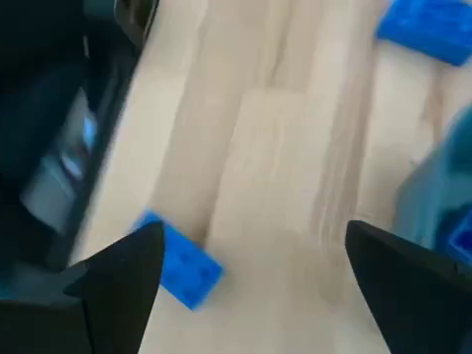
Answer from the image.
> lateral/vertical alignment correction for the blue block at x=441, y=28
Right 13.4 cm, up 7.6 cm
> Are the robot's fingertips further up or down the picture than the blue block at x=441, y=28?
Down
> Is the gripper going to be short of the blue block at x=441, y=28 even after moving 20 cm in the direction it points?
Nope
